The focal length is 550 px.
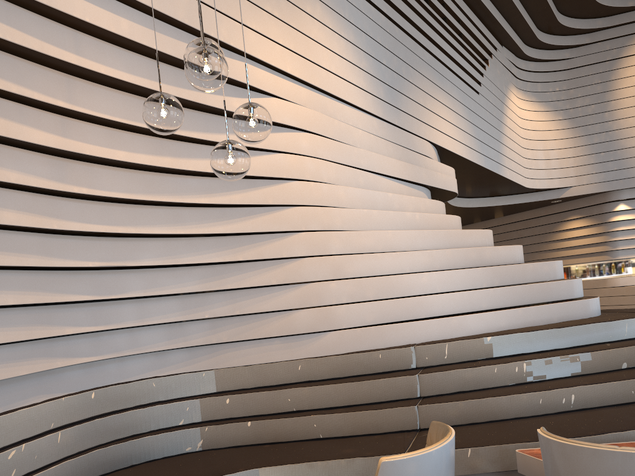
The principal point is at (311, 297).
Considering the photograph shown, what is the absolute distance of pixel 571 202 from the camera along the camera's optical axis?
10.9m

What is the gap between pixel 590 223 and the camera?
10.7 m

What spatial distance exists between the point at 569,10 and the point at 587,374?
26.3ft

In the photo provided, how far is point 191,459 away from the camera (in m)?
3.51

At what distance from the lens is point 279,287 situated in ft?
12.5

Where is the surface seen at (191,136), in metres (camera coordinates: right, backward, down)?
(-0.71, -3.22, -0.95)

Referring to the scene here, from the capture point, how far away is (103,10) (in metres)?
2.60

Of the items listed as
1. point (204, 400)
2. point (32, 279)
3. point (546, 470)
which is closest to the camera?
point (546, 470)

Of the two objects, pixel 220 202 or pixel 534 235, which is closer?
pixel 220 202

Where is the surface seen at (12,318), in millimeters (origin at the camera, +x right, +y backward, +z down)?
(-1479, -2709, 108)

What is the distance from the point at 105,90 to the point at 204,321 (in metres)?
1.58

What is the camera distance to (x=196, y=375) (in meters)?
3.75

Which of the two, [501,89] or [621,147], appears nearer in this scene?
[501,89]

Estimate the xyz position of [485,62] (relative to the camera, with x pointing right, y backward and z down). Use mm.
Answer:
(2678, -8382, -3602)

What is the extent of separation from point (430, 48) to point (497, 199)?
491 centimetres

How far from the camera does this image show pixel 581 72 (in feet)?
33.0

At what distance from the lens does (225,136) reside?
11.2 ft

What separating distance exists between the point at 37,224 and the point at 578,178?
9.97 metres

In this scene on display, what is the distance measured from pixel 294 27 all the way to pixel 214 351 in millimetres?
2350

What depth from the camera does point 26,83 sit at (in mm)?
2419

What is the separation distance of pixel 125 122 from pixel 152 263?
847 millimetres

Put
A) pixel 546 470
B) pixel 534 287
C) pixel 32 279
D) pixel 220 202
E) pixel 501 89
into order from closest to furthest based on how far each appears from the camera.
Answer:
pixel 546 470 < pixel 32 279 < pixel 220 202 < pixel 534 287 < pixel 501 89
